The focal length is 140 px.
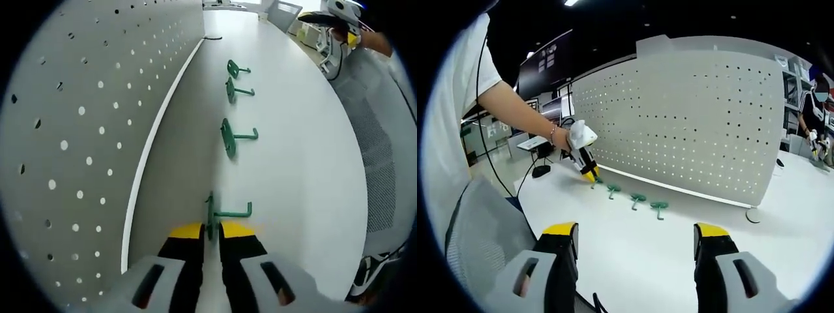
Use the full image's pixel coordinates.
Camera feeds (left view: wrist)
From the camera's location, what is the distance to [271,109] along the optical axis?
0.570 feet

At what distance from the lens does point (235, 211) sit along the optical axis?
0.13 meters

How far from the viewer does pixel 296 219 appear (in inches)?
4.60

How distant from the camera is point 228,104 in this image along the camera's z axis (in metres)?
0.18

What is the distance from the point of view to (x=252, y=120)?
0.17 meters

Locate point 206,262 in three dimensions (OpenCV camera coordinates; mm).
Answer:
(-4, 101, 108)

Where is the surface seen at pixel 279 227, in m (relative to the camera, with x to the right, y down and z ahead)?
(0.070, 0.070, 0.116)

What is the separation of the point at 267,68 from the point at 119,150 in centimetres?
29.0

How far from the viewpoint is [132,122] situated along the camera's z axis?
12.0cm

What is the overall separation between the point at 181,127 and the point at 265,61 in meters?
0.25

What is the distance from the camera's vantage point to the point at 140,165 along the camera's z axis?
0.479 feet

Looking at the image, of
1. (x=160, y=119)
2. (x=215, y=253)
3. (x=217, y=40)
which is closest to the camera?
(x=215, y=253)

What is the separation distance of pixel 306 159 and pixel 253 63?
22.3cm

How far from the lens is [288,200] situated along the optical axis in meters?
0.13

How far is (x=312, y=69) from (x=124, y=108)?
42.7 centimetres

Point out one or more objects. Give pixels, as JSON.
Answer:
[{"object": "pegboard", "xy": [72, 117]}]

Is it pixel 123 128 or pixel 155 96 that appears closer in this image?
pixel 123 128

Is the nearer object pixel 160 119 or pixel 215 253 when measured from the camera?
pixel 215 253
